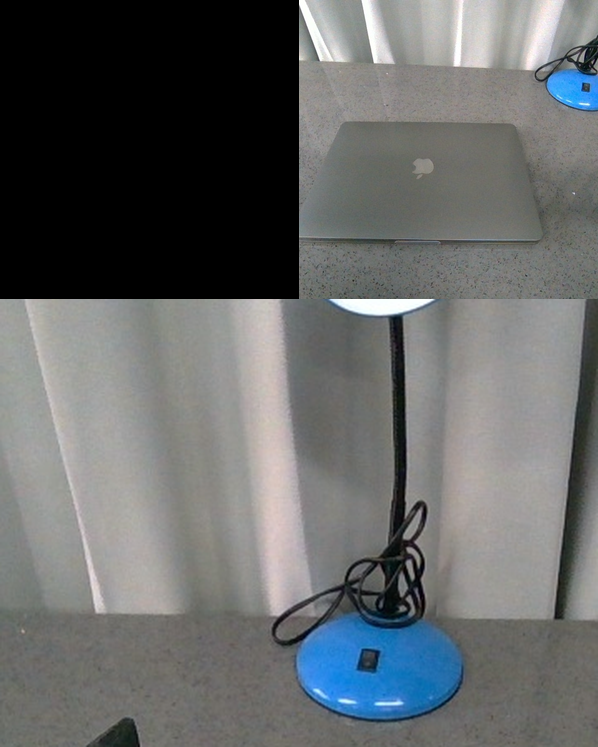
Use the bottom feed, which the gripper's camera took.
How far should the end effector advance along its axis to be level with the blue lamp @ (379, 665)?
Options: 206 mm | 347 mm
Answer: 347 mm
